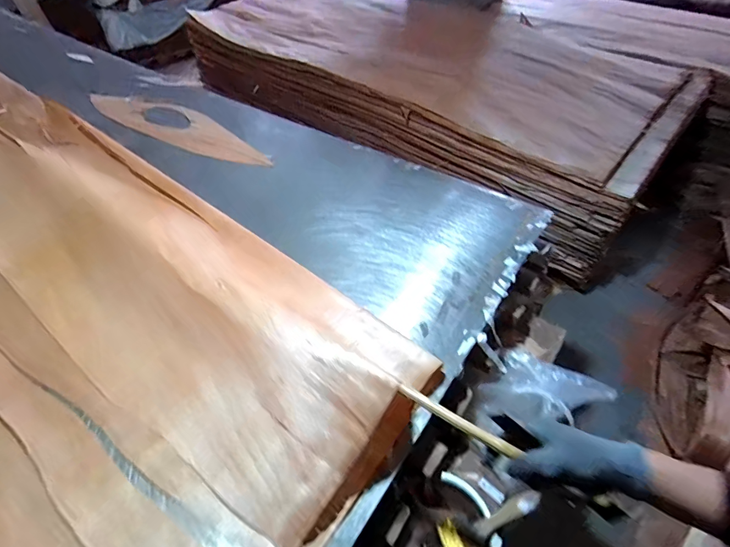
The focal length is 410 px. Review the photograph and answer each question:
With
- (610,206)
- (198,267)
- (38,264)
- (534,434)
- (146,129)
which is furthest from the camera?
(610,206)

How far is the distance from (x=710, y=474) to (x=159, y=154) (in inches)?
45.81

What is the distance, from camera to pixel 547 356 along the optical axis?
82.3 centimetres

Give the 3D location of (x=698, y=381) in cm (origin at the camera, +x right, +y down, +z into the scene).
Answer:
(119.4, 38.5, 142.0)

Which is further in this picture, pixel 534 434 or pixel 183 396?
pixel 183 396

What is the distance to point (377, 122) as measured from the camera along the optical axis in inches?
71.64

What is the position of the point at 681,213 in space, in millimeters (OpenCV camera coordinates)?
(1642, -314, 2055)

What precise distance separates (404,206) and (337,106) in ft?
4.097

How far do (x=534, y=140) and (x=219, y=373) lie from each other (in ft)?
4.528

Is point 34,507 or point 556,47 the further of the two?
point 556,47

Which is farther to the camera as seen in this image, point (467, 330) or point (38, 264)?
point (38, 264)

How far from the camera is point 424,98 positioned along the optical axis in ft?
5.181

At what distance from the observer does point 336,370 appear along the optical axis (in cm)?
53.9

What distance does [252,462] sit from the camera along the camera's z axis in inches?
20.74

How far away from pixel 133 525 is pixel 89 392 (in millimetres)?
207

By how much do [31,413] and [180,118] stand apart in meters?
0.860

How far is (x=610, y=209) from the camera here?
1411mm

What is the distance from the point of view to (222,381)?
0.584 metres

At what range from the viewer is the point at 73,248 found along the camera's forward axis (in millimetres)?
769

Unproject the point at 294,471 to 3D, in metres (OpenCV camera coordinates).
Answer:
(-0.087, 0.247, 0.511)

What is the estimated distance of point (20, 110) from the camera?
1.168 meters

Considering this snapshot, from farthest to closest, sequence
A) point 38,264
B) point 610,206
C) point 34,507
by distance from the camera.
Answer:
1. point 610,206
2. point 38,264
3. point 34,507

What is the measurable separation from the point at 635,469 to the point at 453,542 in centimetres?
28.2
